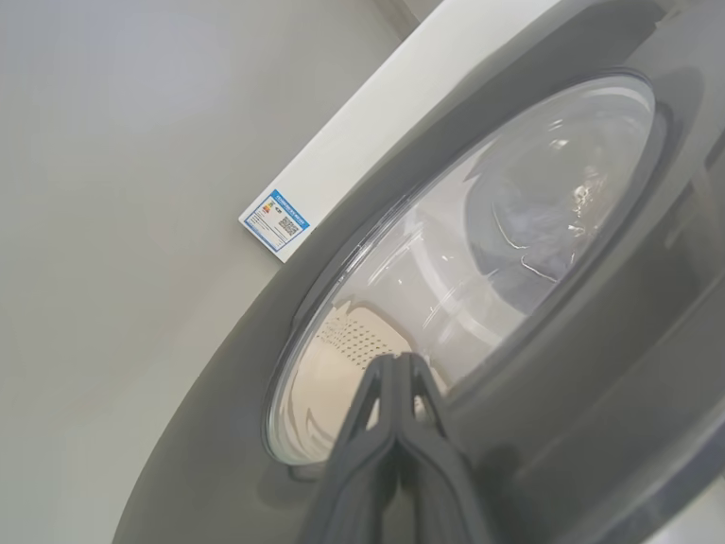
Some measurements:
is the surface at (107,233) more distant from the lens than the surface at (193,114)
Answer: no
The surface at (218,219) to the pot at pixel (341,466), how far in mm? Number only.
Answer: no pot visible
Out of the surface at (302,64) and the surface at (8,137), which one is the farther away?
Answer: surface at (302,64)
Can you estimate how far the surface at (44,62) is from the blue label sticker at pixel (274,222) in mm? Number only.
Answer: 357
